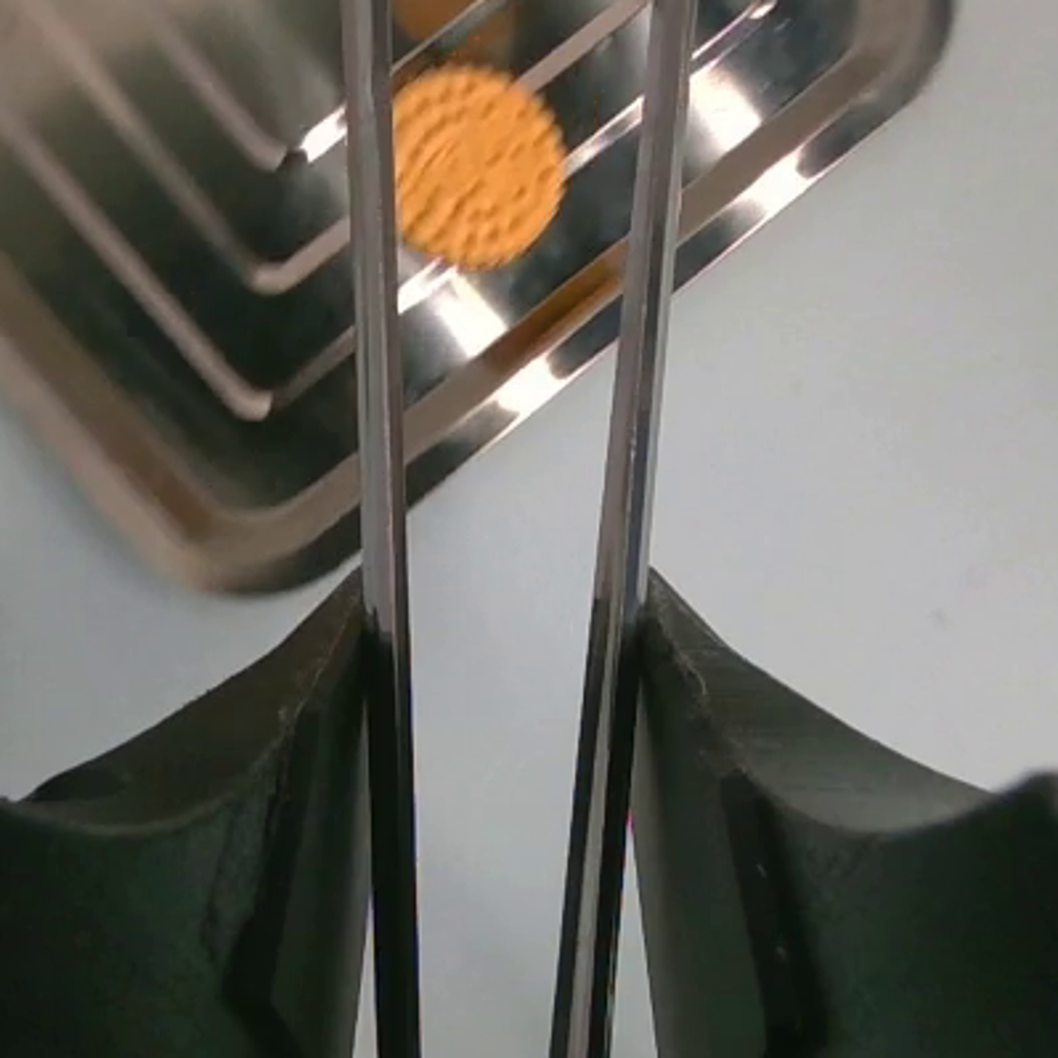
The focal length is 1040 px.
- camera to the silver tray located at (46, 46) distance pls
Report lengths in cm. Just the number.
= 25
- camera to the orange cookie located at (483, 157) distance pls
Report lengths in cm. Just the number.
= 25
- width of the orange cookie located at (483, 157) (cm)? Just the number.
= 4
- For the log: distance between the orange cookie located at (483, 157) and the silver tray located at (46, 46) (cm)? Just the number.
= 11
